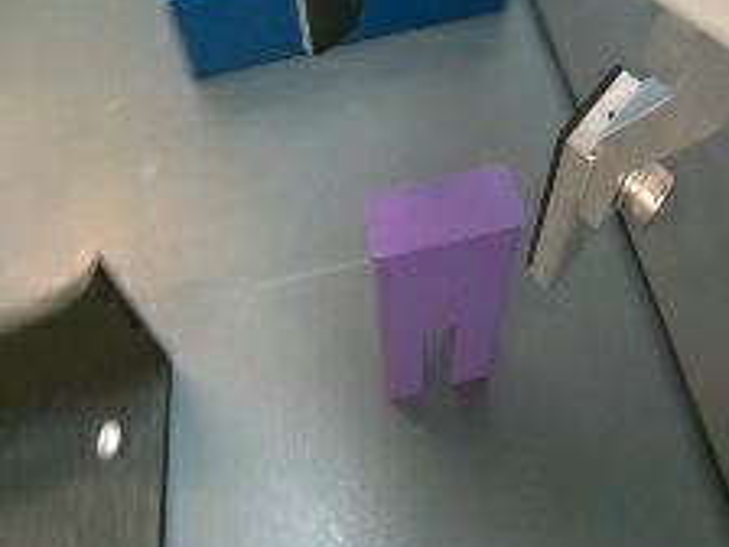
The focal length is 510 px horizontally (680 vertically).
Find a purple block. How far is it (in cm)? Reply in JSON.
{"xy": [444, 252], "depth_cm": 17.2}
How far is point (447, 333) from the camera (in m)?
0.264
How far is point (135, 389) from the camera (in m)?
0.245
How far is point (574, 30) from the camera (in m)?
0.337
